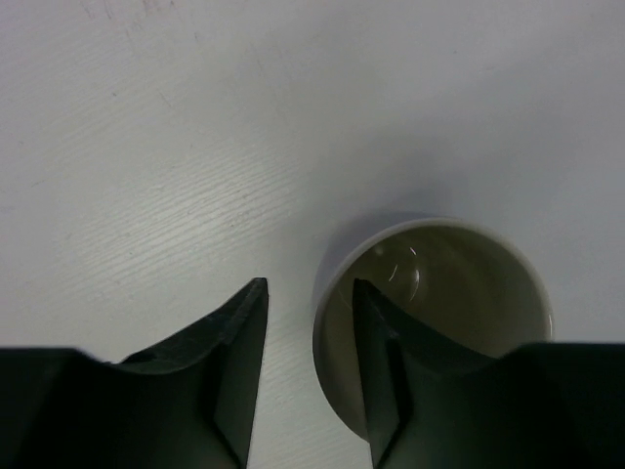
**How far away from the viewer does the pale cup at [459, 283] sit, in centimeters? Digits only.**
18.6

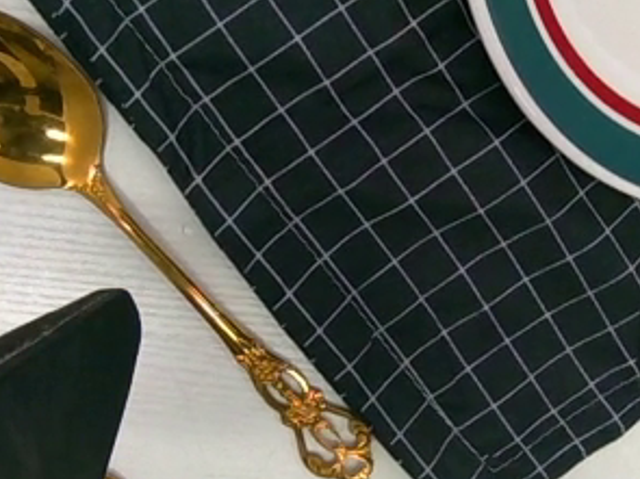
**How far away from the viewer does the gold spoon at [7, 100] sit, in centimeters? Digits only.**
23.8

